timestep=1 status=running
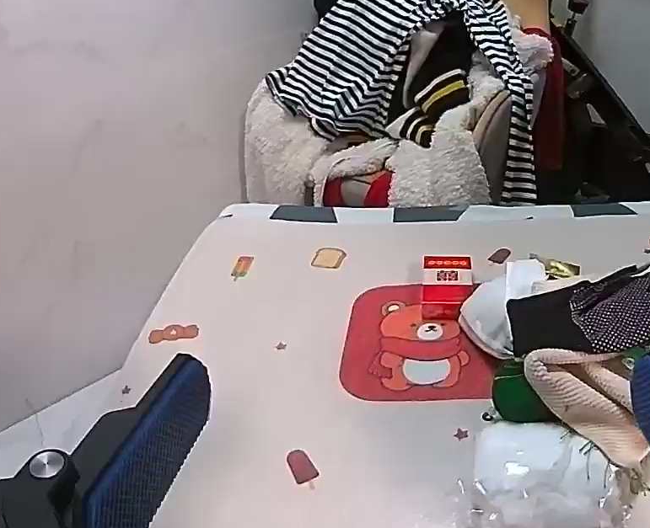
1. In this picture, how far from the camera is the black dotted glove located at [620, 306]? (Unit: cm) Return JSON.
{"value_cm": 36.9}
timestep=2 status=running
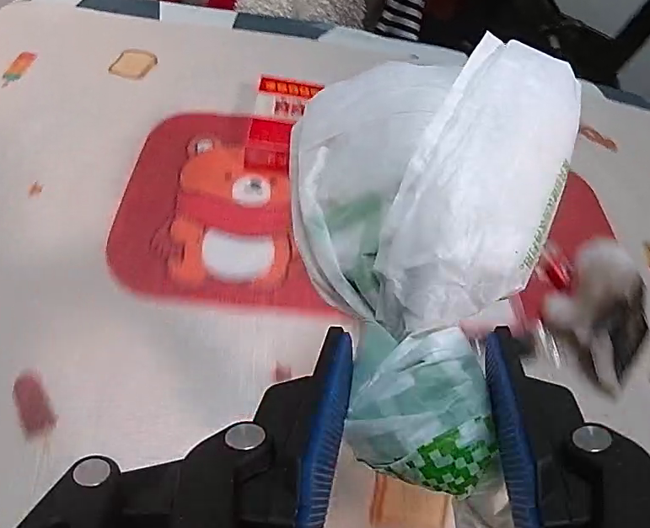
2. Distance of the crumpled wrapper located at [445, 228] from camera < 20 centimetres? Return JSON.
{"value": true}
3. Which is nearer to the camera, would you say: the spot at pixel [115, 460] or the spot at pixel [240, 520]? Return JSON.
{"value": "spot at pixel [240, 520]"}
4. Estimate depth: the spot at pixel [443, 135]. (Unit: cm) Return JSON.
{"value_cm": 13.0}
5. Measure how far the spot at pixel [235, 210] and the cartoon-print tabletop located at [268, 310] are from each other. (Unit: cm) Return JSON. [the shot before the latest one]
{"value_cm": 26.3}
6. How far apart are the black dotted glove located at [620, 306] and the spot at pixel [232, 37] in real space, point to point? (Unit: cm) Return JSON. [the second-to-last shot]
{"value_cm": 104.0}
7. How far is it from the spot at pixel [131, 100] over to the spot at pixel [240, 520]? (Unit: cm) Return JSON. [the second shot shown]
{"value_cm": 39.7}
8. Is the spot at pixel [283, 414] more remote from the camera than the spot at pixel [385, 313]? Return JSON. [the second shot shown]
{"value": false}
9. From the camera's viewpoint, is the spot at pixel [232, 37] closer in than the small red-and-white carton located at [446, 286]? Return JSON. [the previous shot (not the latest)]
{"value": false}
